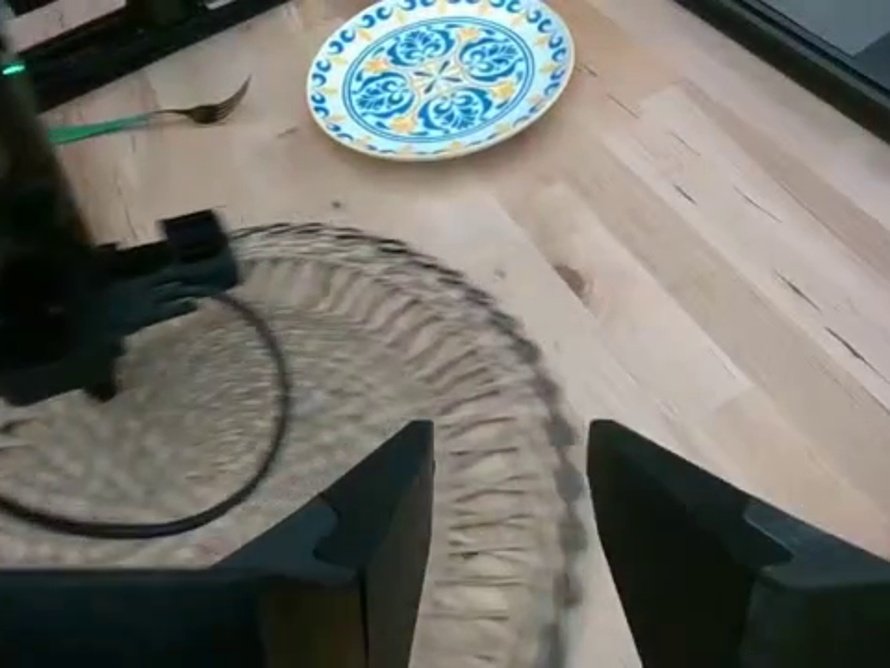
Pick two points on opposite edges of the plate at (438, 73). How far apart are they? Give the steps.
Physical span ≈ 20.2 cm
Edges: (308, 79), (568, 79)
Span in the image = 568 - 308 = 260 px
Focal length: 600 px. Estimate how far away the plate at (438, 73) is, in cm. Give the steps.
Depth = focal length × physical span / span in the image = 600 × 20.2 / 260 = 46.6 cm
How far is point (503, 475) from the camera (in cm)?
30.1
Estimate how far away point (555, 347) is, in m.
0.34
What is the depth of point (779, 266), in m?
0.34
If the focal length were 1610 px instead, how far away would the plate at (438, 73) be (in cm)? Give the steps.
Depth = focal length × physical span / span in the image = 1610 × 20.2 / 260 = 125.1 cm
